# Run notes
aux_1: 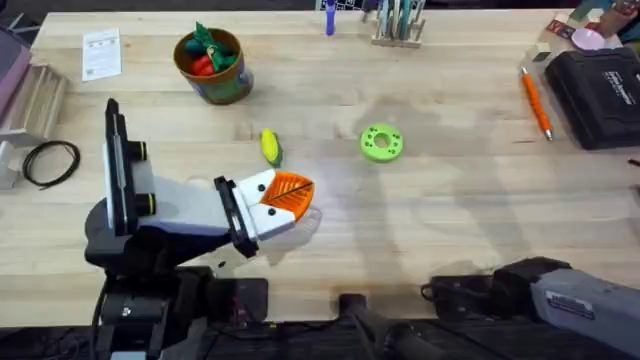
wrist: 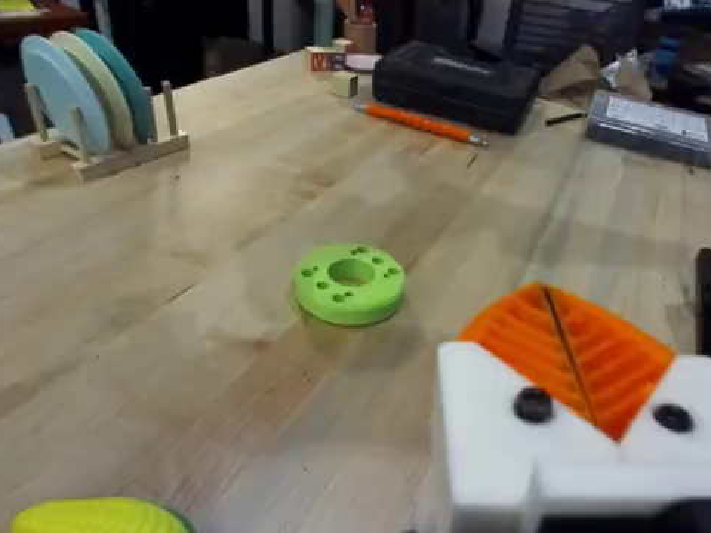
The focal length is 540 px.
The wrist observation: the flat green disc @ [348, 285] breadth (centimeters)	8.7
